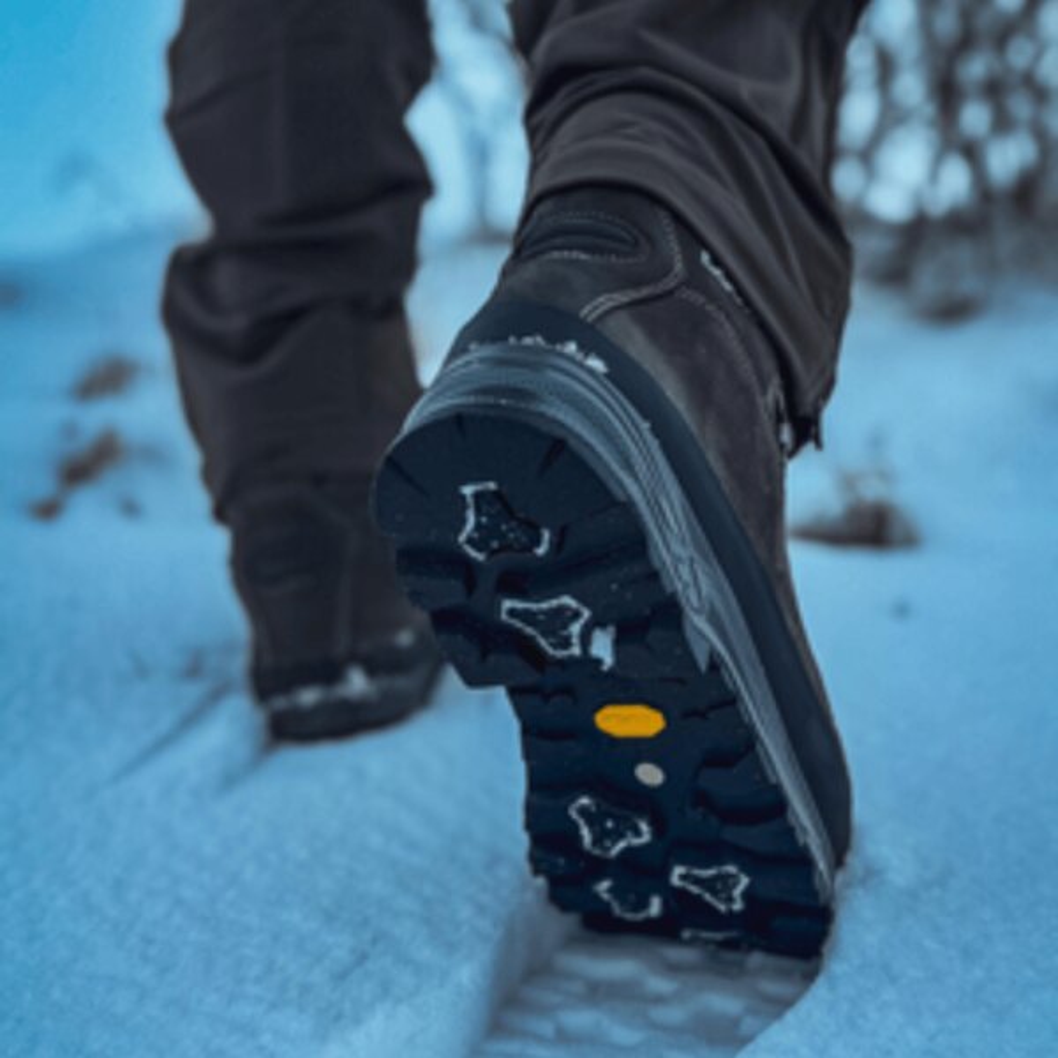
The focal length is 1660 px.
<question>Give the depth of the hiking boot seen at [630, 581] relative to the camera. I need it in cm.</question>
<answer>56.2 centimetres</answer>
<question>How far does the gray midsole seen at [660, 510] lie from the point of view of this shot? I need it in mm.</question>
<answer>571 millimetres</answer>
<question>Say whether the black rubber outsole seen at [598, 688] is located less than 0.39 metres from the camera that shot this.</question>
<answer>no</answer>
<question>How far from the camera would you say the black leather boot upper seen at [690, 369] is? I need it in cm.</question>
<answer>61.2 centimetres</answer>
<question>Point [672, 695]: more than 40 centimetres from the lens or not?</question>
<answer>yes</answer>
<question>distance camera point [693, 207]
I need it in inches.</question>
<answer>24.9 inches</answer>
